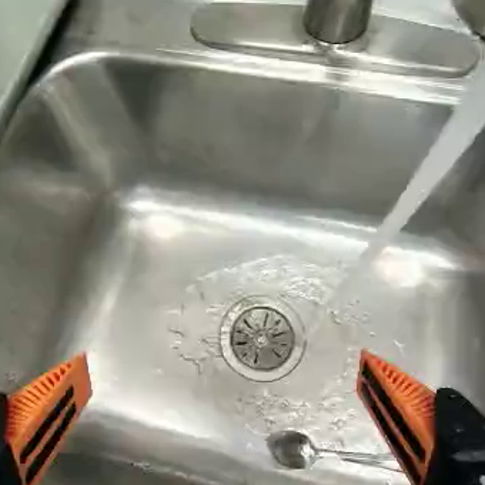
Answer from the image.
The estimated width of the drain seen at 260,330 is 108 mm.
